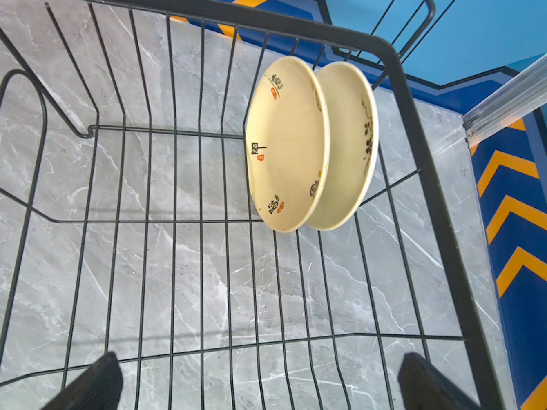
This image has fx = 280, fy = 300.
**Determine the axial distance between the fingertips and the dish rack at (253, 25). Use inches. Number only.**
7.7

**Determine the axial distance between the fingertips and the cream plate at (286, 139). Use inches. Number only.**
9.0

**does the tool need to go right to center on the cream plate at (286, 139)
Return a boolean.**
True

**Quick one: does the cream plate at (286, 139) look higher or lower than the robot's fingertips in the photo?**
Higher

